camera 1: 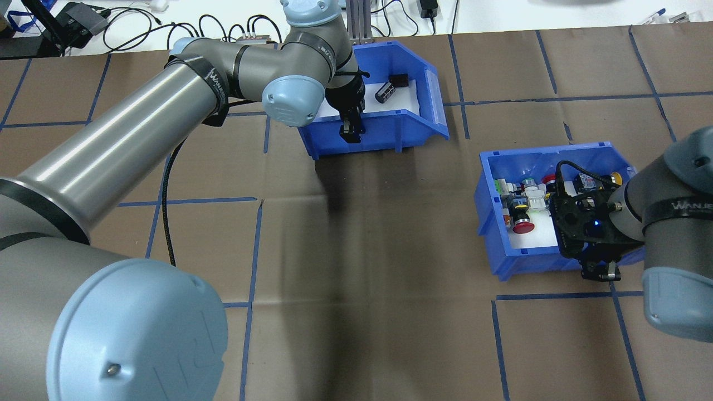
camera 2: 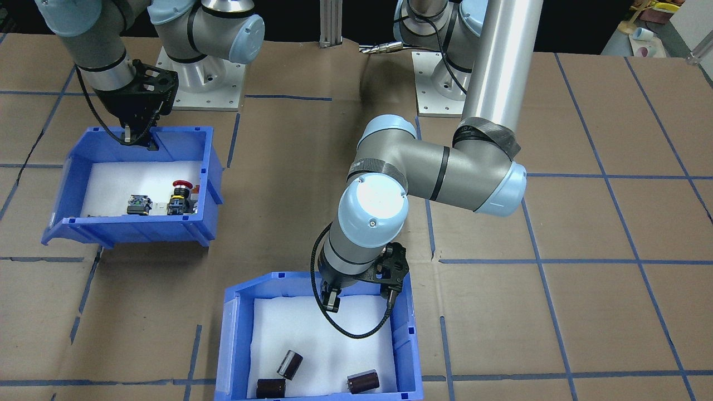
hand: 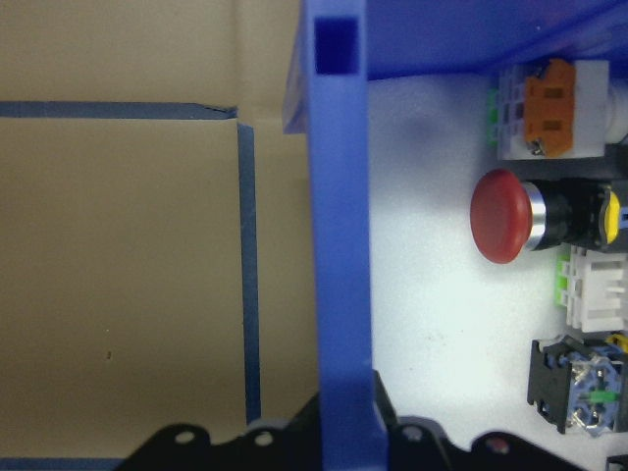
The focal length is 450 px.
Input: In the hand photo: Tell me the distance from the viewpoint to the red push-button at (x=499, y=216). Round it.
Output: Around 27 cm.
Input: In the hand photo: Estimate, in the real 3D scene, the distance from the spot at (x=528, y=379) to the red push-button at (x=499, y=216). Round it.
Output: Around 12 cm.
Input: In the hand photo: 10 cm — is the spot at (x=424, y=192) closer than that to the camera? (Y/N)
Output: N.
